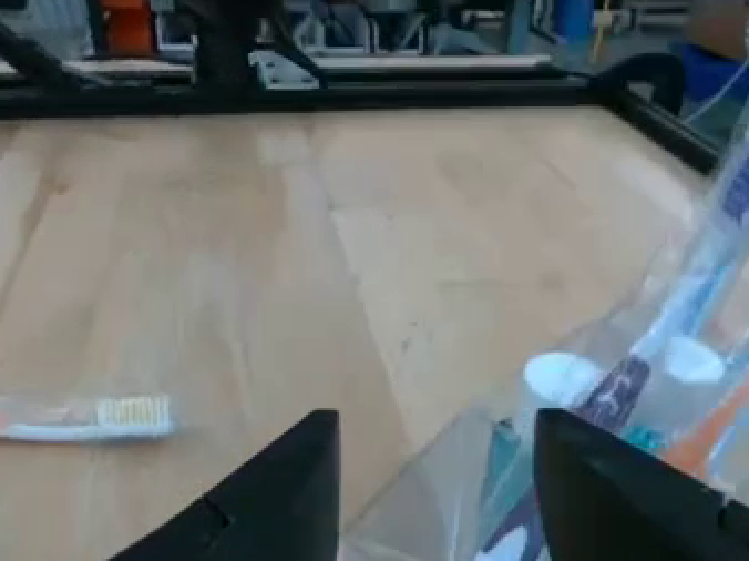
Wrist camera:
measured fingertip distance to the toothbrush at (134,417) ... 0.214 metres.
